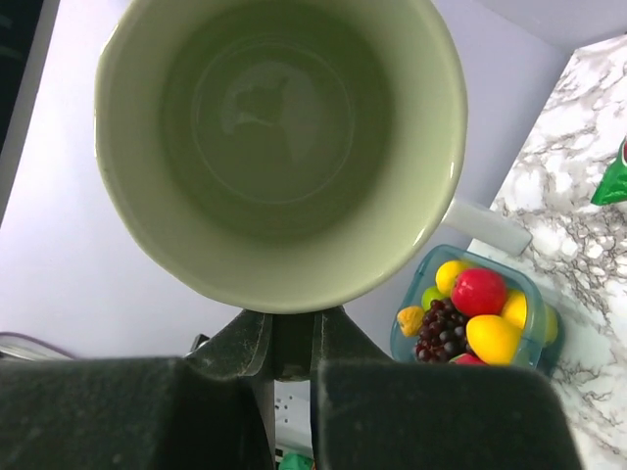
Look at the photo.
What is the depth separation between the point at (597, 154) and the point at (549, 119), the farther of the two? In inches, please.
5.6 inches

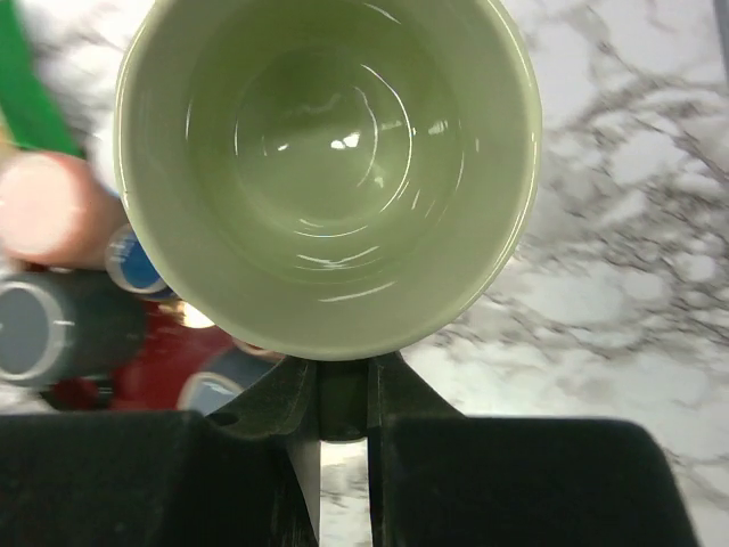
What is the depth separation between the point at (162, 115) and the point at (326, 248), the farther of the two? In inches, please.
2.2 inches

